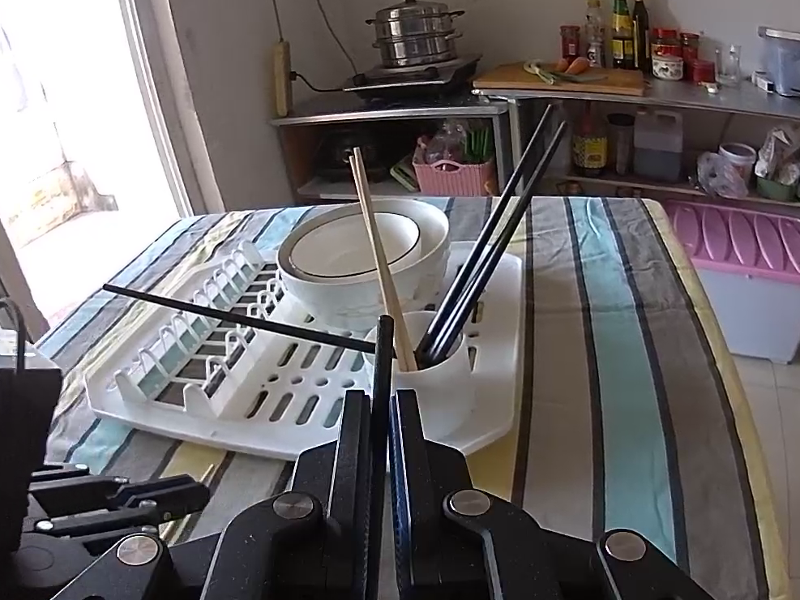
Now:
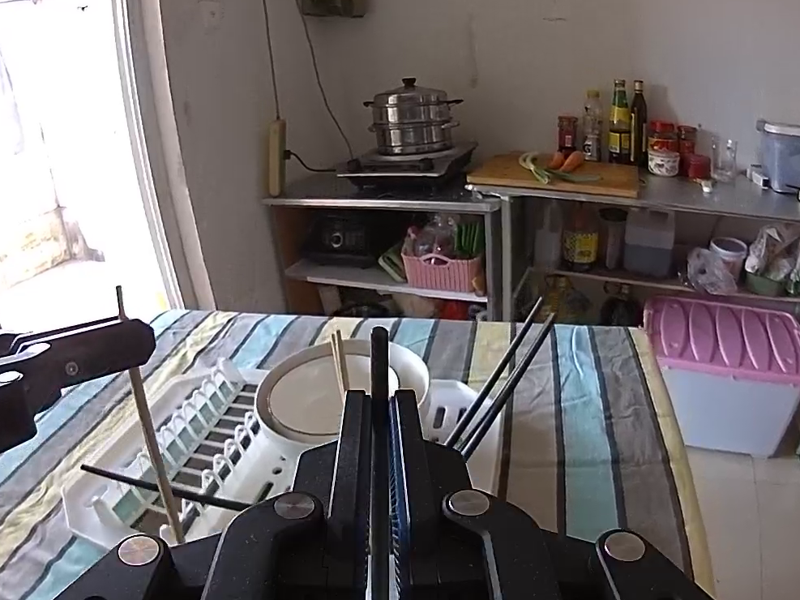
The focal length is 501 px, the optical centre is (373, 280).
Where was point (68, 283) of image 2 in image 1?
[81, 234]
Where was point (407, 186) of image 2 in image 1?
[414, 96]
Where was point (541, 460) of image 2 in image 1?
[565, 307]
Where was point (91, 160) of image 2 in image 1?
[96, 109]
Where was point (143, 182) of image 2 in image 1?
[151, 110]
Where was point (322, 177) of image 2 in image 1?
[329, 97]
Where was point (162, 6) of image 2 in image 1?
out of view
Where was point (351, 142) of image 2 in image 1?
[355, 60]
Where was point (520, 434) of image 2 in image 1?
[542, 286]
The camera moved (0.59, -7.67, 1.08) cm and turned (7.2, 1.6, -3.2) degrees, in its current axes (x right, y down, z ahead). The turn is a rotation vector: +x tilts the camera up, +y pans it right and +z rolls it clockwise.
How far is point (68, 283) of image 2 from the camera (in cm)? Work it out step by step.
Same point in image 1: (81, 234)
Lens distortion: too large to triangulate
Depth by eye: about 299.9 cm
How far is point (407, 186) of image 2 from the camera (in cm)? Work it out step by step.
Same point in image 1: (414, 96)
Lens distortion: too large to triangulate
Depth by eye: about 135.2 cm
